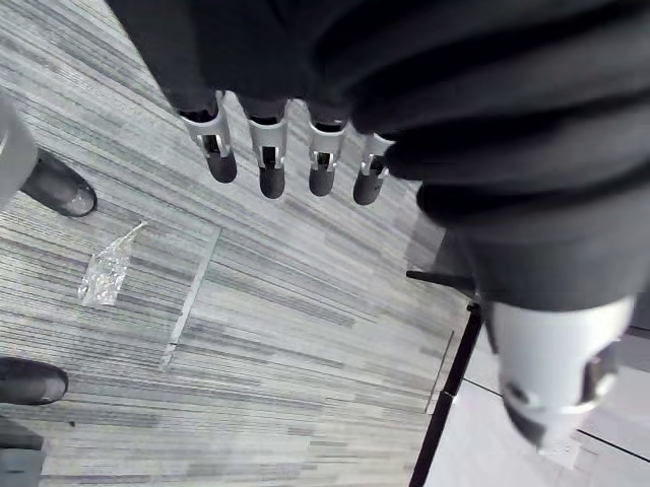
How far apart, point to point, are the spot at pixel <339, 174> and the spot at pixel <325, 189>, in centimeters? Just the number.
61.2
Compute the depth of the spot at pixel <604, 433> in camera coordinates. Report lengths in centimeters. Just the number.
85.2
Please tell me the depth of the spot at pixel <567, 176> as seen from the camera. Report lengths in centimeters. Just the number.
5.7
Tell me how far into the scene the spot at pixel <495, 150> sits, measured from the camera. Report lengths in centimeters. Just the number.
6.3
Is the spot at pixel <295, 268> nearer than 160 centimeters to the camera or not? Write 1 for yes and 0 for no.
1
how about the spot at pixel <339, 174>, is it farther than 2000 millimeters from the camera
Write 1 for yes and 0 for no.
0
